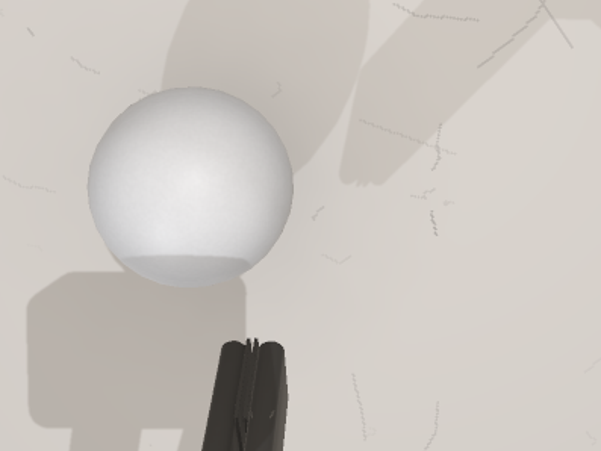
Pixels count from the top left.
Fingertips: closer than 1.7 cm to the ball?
no

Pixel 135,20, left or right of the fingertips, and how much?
left: 3.1 cm

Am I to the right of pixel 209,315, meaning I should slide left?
yes

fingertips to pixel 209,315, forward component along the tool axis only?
roughly 3.1 cm

